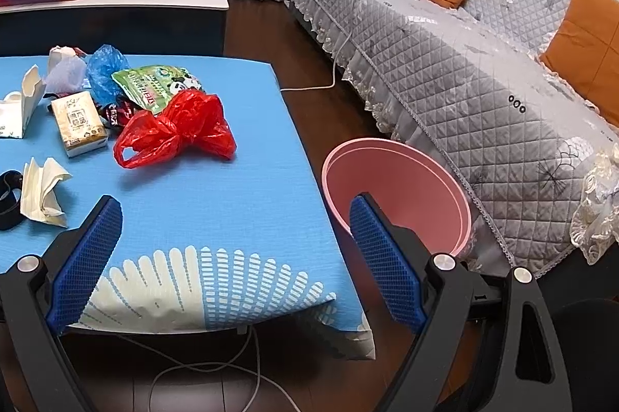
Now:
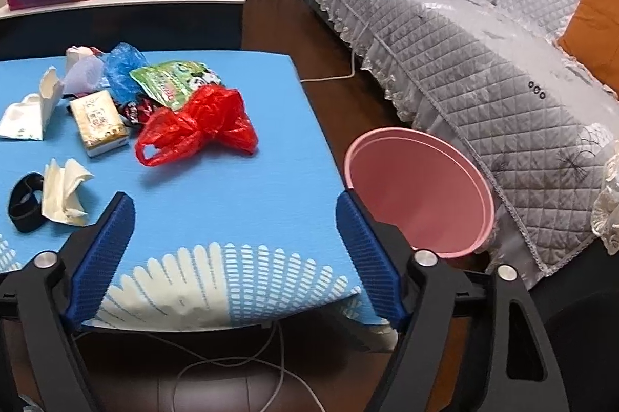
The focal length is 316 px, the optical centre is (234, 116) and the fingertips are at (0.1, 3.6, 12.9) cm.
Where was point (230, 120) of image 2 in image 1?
[209, 125]
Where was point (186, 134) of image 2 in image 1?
[165, 138]
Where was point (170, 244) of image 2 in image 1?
[147, 247]
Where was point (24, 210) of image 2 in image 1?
[3, 208]
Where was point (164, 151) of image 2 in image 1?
[142, 153]
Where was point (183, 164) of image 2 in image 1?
[161, 167]
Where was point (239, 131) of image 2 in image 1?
[218, 136]
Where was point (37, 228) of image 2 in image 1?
[15, 226]
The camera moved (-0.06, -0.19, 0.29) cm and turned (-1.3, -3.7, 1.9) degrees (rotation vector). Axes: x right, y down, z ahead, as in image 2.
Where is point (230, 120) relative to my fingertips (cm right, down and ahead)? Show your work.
Same point in image 1: (209, 125)
Lens distortion: small
Without the rotation = (209, 125) rotated by (1.3, 3.7, -1.9) degrees = (230, 118)
Shift in y = 118 - 120 = -2 px, too small to triangulate
Depth ~ 34.9 cm
Right of the camera = (x - centre x) * depth / focal length = (230 - 234) * 34.9 / 316 = -0.4 cm
Down from the camera = (y - centre y) * depth / focal length = (120 - 116) * 34.9 / 316 = 0.4 cm
Offset = (right, down, depth) - fingertips = (-0.4, 0.4, 34.9) - (0.1, 3.6, 12.9) = (-0.5, -3.2, 22.0) cm
Between the fingers? no
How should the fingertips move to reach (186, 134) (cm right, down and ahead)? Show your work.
Same point in image 1: (165, 138)
Lens distortion: small
Without the rotation = (165, 138) rotated by (1.3, 3.7, -1.9) degrees = (187, 132)
Shift in y = 132 - 134 = -2 px, too small to triangulate
Depth ~ 33.6 cm
Right of the camera = (x - centre x) * depth / focal length = (186 - 234) * 33.6 / 316 = -5.1 cm
Down from the camera = (y - centre y) * depth / focal length = (134 - 116) * 33.6 / 316 = 1.9 cm
Offset = (right, down, depth) - fingertips = (-5.1, 1.9, 33.6) - (0.1, 3.6, 12.9) = (-5.2, -1.7, 20.7) cm
Between the fingers? no
